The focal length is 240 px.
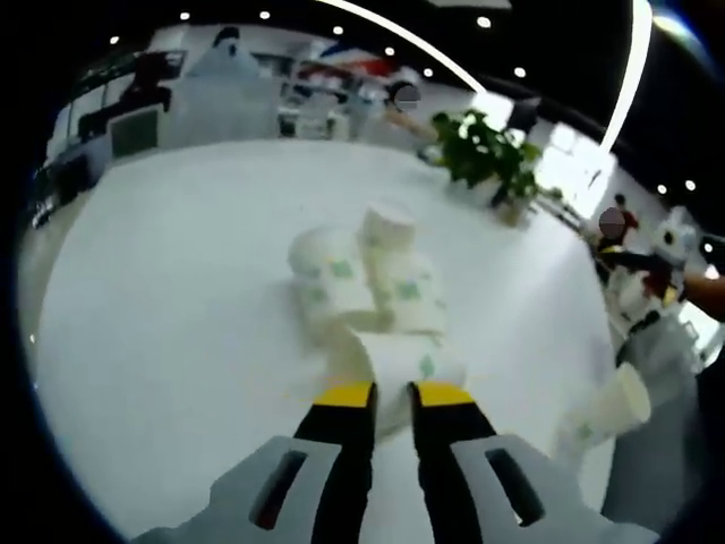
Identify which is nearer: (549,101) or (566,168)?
(549,101)

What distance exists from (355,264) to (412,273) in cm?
5.1

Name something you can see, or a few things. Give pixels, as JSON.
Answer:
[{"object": "white counter", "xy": [170, 307]}]

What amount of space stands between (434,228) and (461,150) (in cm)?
35.1

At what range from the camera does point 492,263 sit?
437 mm

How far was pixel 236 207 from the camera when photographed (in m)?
0.317

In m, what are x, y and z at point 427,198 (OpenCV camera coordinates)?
(0.105, -0.212, 0.615)

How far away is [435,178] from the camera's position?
2.875 ft

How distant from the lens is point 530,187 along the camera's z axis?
2.057 feet

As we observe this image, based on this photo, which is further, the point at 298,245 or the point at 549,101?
the point at 549,101

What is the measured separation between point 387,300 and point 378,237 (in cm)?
6.9

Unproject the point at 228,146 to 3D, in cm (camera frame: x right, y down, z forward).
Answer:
(-52.4, -43.0, 57.3)

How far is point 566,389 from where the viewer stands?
235 mm

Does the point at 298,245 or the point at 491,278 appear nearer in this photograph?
the point at 298,245

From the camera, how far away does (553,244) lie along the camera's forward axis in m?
0.805

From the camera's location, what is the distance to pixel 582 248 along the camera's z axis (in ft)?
3.700

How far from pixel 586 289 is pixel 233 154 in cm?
112.9

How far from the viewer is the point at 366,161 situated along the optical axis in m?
0.766
